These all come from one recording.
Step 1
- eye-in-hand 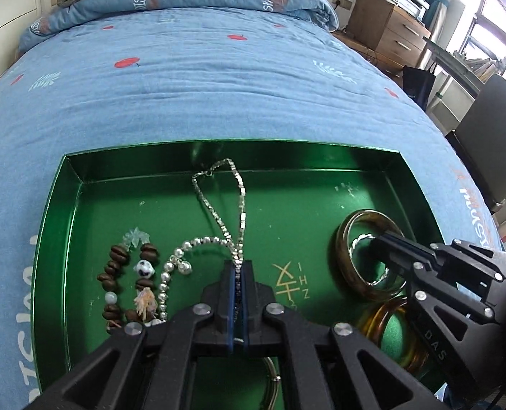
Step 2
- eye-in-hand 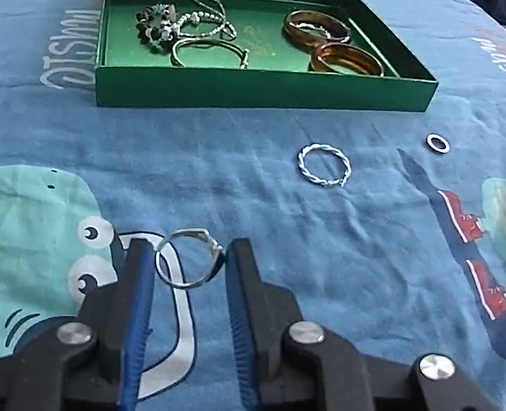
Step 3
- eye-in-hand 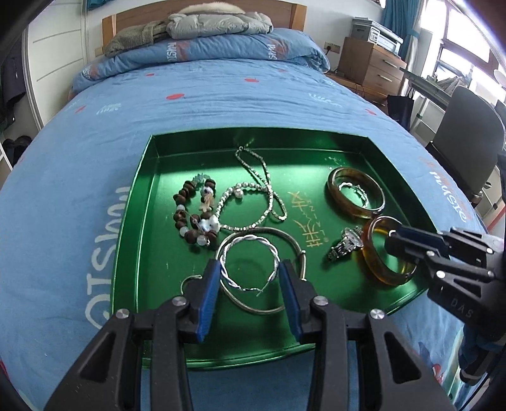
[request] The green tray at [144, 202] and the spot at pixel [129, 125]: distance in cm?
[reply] 21.2 cm
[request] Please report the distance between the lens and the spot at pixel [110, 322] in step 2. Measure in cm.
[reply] 8.1 cm
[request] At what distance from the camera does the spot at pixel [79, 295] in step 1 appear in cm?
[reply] 9.8 cm
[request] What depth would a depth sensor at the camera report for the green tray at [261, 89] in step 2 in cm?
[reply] 32.4 cm
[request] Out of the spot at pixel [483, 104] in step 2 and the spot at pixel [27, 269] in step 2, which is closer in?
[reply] the spot at pixel [27, 269] in step 2
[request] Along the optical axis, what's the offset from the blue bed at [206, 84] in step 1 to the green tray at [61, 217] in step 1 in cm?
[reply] -13.3 cm
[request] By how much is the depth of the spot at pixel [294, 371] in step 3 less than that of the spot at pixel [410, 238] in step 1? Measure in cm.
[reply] 7.5 cm
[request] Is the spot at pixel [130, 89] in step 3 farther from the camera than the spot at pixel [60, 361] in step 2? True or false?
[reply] true
